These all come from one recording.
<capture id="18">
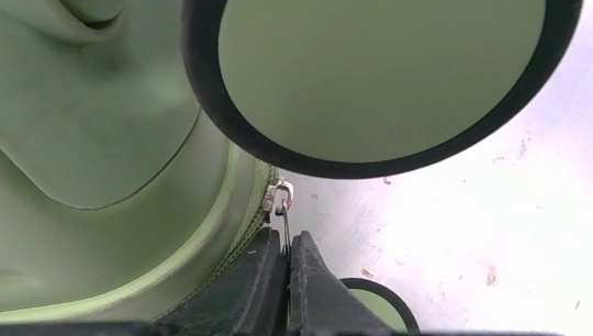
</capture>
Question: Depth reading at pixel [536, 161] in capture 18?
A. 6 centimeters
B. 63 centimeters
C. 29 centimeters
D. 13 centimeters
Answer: C

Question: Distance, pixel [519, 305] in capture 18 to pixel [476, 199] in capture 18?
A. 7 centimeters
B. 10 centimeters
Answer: A

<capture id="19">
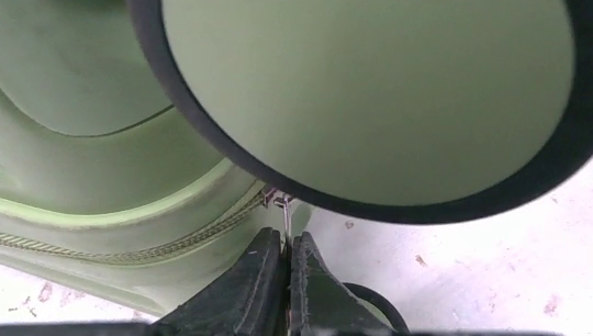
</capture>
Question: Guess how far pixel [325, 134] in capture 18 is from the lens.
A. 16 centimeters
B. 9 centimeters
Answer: B

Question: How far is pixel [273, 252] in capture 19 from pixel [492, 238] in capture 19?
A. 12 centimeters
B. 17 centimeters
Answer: B

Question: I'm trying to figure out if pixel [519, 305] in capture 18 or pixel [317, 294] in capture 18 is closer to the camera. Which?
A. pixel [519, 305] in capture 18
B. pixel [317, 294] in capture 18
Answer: B

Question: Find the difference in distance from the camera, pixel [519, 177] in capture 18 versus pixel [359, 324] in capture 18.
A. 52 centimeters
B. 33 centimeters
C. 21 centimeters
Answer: C

